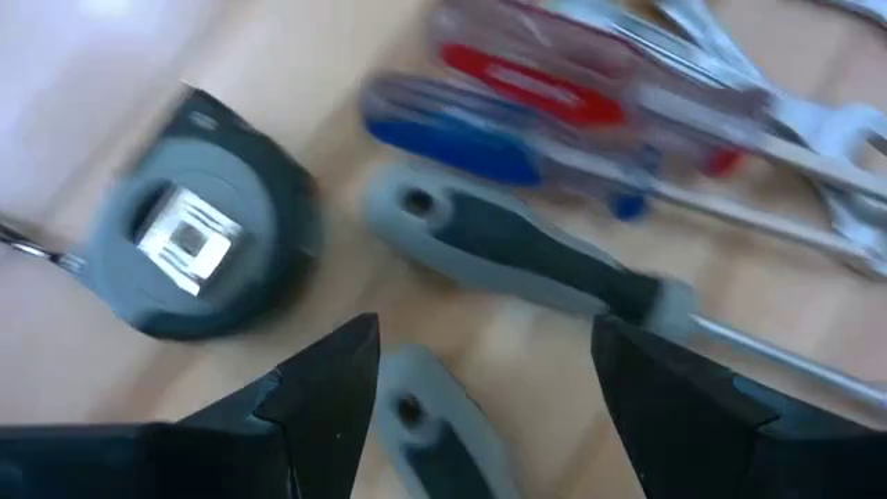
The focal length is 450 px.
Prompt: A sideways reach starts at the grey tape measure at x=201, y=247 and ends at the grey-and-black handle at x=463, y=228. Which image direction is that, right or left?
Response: Right

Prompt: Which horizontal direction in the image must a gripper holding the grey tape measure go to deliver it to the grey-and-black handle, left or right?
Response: Right

